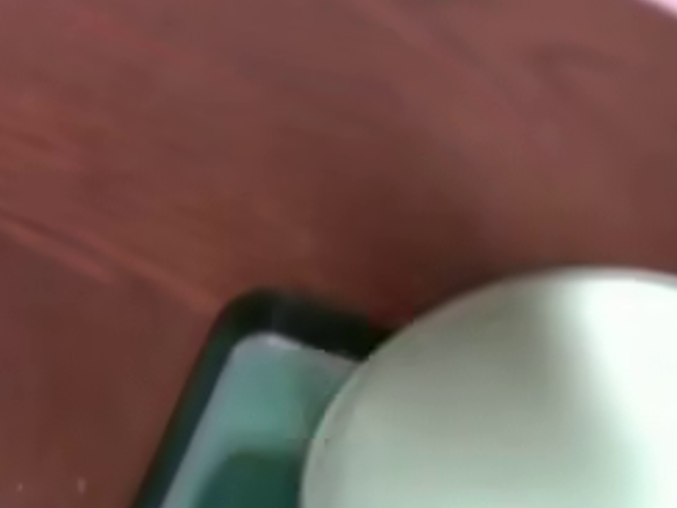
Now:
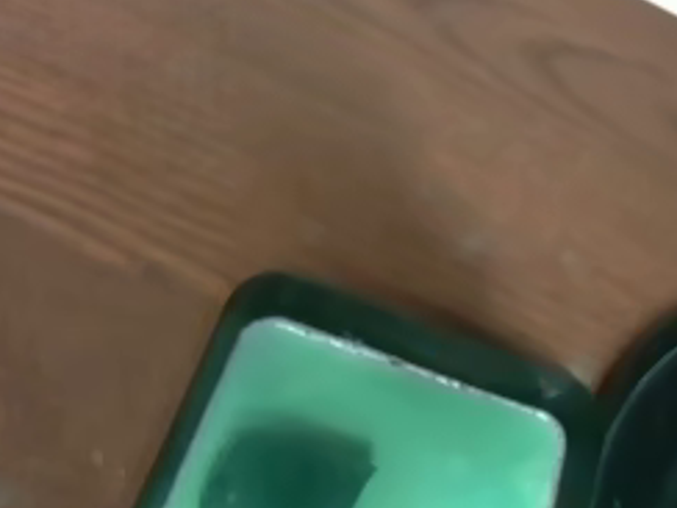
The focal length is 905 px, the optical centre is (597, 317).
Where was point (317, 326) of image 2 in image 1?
[312, 343]
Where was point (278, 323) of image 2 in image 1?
[271, 340]
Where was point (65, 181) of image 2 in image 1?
[52, 194]
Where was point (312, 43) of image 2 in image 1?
[307, 48]
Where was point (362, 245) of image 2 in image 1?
[357, 258]
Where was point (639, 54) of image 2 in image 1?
[644, 57]
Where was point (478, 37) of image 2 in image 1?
[478, 41]
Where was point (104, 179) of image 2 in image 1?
[92, 191]
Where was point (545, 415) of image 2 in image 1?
hidden
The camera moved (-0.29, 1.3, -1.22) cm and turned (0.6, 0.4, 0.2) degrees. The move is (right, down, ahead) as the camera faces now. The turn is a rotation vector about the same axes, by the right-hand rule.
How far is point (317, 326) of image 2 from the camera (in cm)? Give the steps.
Match in image 1: (312, 343)
Lens distortion: small
With the camera's turn undone = (312, 343) rotated by (-0.6, -0.4, -0.2) degrees = (305, 354)
Parallax in y = 354 - 326 = 28 px
Pixels from centre = 354 - 317 = 37 px
Depth = (focal length * move down - pixels from centre * move ahead) / parallax = (905 * 1.3 - 37 * (-1.22)) / 28 = (1176.5 - (-45.14)) / 28 = 1221.64 / 28 = 43.6 cm
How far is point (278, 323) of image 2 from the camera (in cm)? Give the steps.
Match in image 1: (271, 340)
Lens distortion: small
With the camera's turn undone = (271, 340) rotated by (-0.6, -0.4, -0.2) degrees = (264, 351)
Parallax in y = 351 - 323 = 28 px
Pixels from centre = 351 - 317 = 34 px
Depth = (focal length * move down - pixels from centre * move ahead) / parallax = (905 * 1.3 - 34 * (-1.22)) / 28 = (1176.5 - (-41.48)) / 28 = 1217.98 / 28 = 43.5 cm
